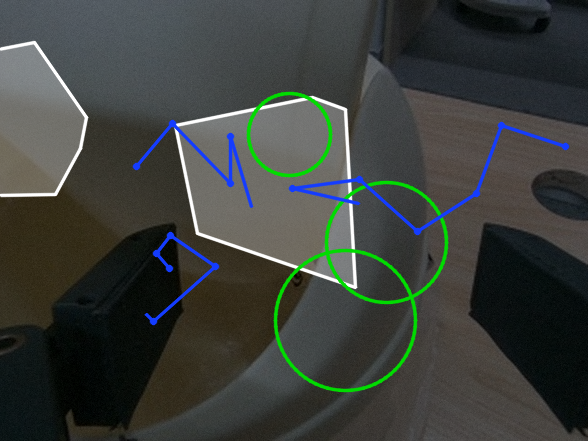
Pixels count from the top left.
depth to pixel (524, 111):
126 centimeters
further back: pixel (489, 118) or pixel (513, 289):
Pixel (489, 118)
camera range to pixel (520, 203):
28 centimeters
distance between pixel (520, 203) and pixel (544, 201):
2 centimeters
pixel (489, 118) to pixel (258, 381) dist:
34 centimeters
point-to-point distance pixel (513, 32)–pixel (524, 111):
53 centimeters
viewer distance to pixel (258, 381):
6 centimeters
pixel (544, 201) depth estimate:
28 centimeters
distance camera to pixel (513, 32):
157 centimeters
